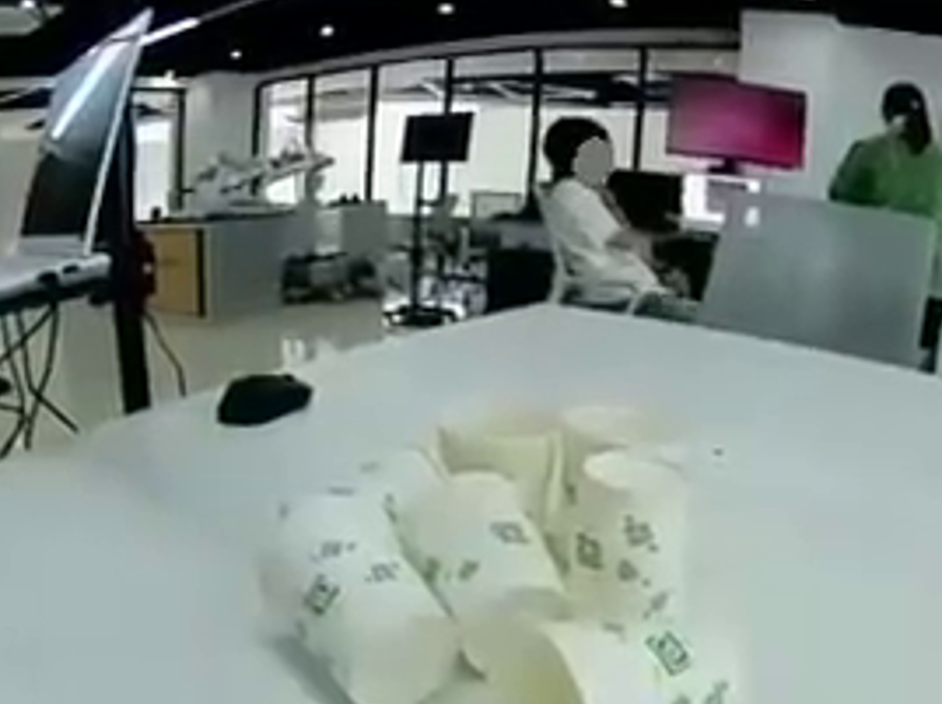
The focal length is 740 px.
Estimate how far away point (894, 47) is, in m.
4.20
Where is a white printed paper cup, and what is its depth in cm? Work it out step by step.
Position in the image: (621, 534)
Edges: (558, 539), (688, 539)
Size in pixels = 688 − 558 = 130 px
Real size ≈ 6.3 cm
Distance from the camera = focal length × real size / size in pixels = 740 × 6.3 / 130 = 35.9 cm
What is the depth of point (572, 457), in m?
0.40
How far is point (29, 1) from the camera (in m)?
3.51
